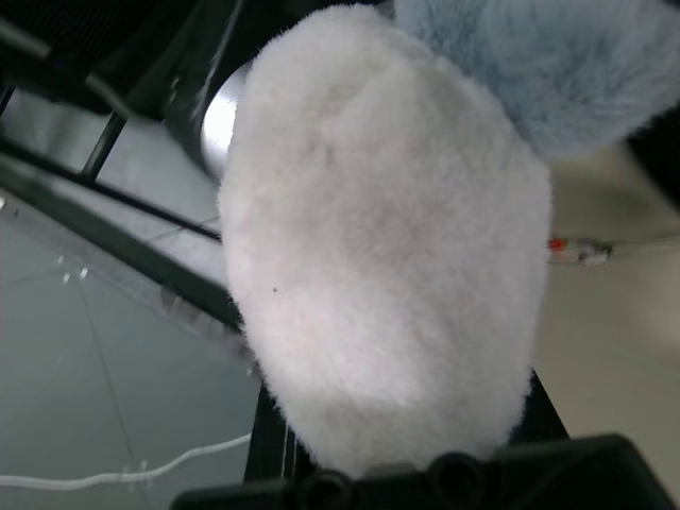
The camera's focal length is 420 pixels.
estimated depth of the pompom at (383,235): 57 mm
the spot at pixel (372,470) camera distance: 60 mm
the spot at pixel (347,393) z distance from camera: 60 mm
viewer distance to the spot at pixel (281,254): 62 mm
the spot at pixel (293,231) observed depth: 61 mm
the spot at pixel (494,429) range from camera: 61 mm
